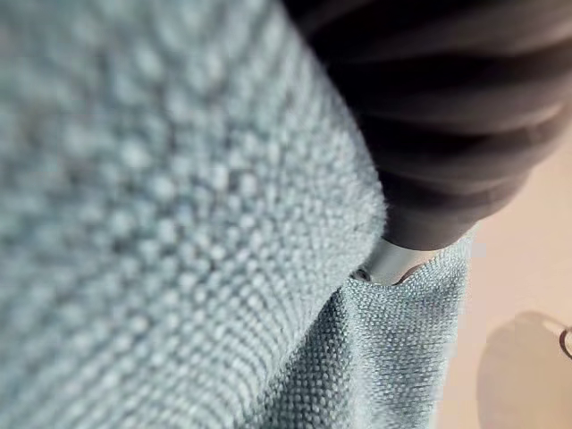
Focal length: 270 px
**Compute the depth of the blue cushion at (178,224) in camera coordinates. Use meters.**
0.064 meters

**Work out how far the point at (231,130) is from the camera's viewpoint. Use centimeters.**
6.4 centimeters

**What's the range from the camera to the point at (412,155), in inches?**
2.7 inches

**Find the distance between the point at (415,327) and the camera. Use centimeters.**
9.5 centimeters

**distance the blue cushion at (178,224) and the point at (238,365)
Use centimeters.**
5.5 centimeters

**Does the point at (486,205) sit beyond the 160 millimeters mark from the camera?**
no

